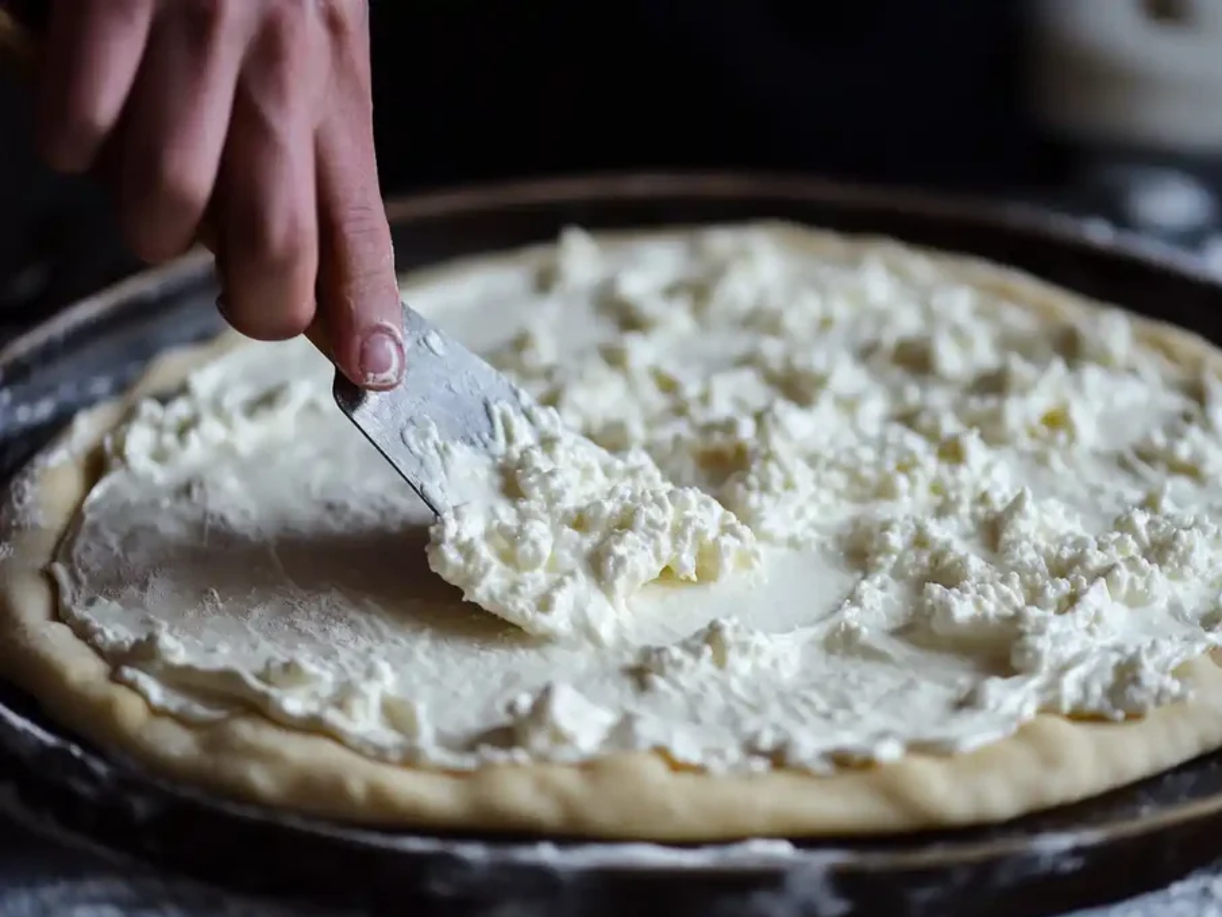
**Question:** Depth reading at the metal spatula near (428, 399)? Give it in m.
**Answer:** Its depth is about 0.496 meters.

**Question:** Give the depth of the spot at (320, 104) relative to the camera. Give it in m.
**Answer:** Somewhere near 0.448 meters.

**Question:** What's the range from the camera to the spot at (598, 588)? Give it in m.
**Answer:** About 0.472 meters from the camera.

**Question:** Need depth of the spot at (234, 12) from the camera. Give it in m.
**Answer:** Estimated at 0.435 meters.

